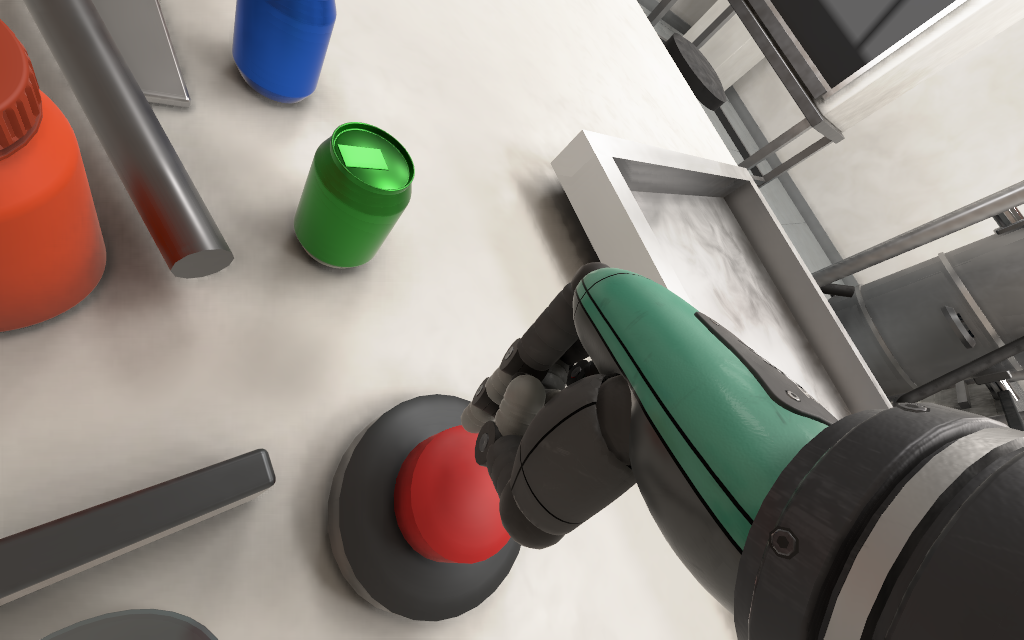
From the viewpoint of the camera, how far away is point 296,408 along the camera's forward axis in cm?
22.2

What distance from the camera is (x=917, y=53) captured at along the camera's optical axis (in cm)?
212.0

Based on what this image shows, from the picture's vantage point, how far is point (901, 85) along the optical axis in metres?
2.490

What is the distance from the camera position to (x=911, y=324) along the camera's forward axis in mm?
2222

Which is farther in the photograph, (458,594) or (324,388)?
(324,388)

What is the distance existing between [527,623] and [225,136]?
0.363 metres

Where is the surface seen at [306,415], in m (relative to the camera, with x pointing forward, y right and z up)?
(0.223, -0.114, -0.053)

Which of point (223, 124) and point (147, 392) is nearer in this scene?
point (147, 392)

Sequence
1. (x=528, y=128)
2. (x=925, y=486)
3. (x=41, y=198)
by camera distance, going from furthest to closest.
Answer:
1. (x=528, y=128)
2. (x=41, y=198)
3. (x=925, y=486)

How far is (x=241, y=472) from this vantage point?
0.152m

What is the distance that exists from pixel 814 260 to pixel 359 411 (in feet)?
19.088

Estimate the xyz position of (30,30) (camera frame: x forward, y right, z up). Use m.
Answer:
(0.221, -0.264, 0.159)

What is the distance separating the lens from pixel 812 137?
515.9 cm

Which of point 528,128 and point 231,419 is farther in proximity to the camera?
point 528,128

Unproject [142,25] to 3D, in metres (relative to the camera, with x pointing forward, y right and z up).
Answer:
(0.251, -0.230, 0.184)

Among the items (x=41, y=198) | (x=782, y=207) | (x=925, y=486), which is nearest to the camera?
(x=925, y=486)

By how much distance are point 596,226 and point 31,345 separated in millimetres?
395

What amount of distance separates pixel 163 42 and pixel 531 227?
30.0cm

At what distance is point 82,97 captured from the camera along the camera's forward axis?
18.5 centimetres

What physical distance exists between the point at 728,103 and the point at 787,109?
72.5 cm

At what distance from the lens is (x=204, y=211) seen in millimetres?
193

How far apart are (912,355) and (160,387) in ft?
10.352

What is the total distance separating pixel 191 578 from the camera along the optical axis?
0.564ft
